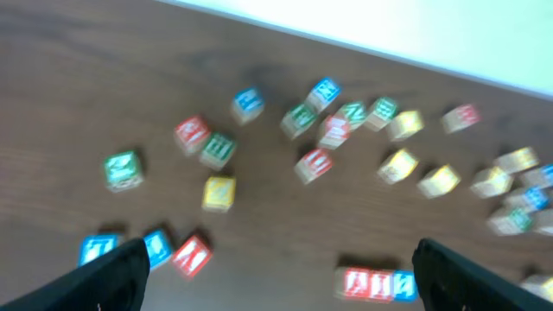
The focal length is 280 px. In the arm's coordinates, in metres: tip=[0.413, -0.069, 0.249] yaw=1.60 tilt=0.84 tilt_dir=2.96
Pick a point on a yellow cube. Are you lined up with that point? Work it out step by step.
Yellow cube: pixel (218, 191)
Where the gripper would land, going straight down: (226, 259)
Gap right in the picture: about -0.017 m
Gap up in the picture: about 0.074 m
Picture right, in the arm's axes = (cos(yaw), sin(yaw)) = (cos(1.60), sin(1.60)) = (-0.029, 1.000)
Picture up, in the arm's axes = (-sin(yaw), cos(yaw)) = (-1.000, -0.029)
Move = gap right * picture right + gap up * picture up = -0.017 * (-0.029, 1.000) + 0.074 * (-1.000, -0.029) = (-0.074, -0.019) m
Goal = tip + move = (0.413, -0.069) + (-0.074, -0.019) = (0.339, -0.088) m
Distance to move = sqrt((-0.074)^2 + (-0.019)^2) = 0.076 m
Lined up (within 0.02 m)? 0.076 >= 0.02, so no
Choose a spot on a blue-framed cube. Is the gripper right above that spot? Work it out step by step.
Blue-framed cube: pixel (406, 293)
Where the gripper would land, going straight down: (226, 259)
Gap right in the picture: about 0.210 m
Gap up in the picture: about -0.035 m
Picture right, in the arm's axes = (cos(yaw), sin(yaw)) = (cos(1.60), sin(1.60)) = (-0.029, 1.000)
Picture up, in the arm's axes = (-sin(yaw), cos(yaw)) = (-1.000, -0.029)
Move = gap right * picture right + gap up * picture up = 0.210 * (-0.029, 1.000) + (-0.035) * (-1.000, -0.029) = (0.029, 0.211) m
Goal = tip + move = (0.413, -0.069) + (0.029, 0.211) = (0.442, 0.142) m
Distance to move = sqrt(0.029^2 + 0.211^2) = 0.213 m
Lined up (within 0.02 m)? 0.213 >= 0.02, so no
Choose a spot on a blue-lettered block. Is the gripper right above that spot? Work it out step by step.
Blue-lettered block: pixel (100, 243)
Where the gripper would land, going straight down: (226, 259)
Gap right in the picture: about -0.129 m
Gap up in the picture: about 0.014 m
Picture right, in the arm's axes = (cos(yaw), sin(yaw)) = (cos(1.60), sin(1.60)) = (-0.029, 1.000)
Picture up, in the arm's axes = (-sin(yaw), cos(yaw)) = (-1.000, -0.029)
Move = gap right * picture right + gap up * picture up = -0.129 * (-0.029, 1.000) + 0.014 * (-1.000, -0.029) = (-0.010, -0.129) m
Goal = tip + move = (0.413, -0.069) + (-0.010, -0.129) = (0.403, -0.198) m
Distance to move = sqrt((-0.010)^2 + (-0.129)^2) = 0.129 m
Lined up (within 0.02 m)? 0.129 >= 0.02, so no
